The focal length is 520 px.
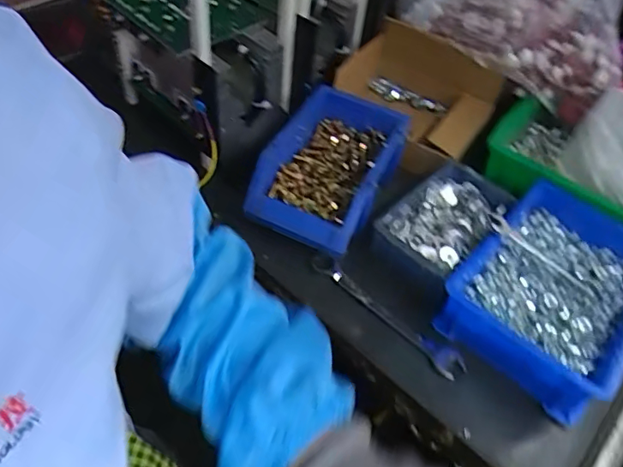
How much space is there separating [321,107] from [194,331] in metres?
0.342

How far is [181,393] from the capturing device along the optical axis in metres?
0.365

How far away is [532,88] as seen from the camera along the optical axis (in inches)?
23.88

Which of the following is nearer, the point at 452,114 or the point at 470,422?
the point at 470,422

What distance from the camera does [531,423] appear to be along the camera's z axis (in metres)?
0.430

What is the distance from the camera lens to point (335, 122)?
0.602m

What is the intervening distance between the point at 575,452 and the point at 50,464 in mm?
392

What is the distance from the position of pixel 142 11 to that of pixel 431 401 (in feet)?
1.583

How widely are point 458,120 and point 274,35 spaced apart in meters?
0.240

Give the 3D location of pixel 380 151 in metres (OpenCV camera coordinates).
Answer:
(0.081, -0.096, 0.606)

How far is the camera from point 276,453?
0.988ft

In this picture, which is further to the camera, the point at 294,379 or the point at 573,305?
the point at 573,305

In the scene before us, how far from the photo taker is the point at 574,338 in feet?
1.502

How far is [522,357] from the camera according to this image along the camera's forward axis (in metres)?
0.423

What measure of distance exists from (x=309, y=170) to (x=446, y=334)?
221mm

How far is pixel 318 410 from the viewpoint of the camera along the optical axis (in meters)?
0.311

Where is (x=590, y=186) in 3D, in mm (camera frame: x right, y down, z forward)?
(275, -47, 511)

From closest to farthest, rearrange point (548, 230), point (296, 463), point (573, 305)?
1. point (296, 463)
2. point (573, 305)
3. point (548, 230)

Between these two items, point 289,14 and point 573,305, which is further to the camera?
point 289,14

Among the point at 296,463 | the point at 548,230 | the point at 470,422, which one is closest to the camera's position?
the point at 296,463

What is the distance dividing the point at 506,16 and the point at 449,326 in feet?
1.176

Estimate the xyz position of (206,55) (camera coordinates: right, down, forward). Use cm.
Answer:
(-10.0, -17.1, 49.9)

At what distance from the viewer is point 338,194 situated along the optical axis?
1.783ft
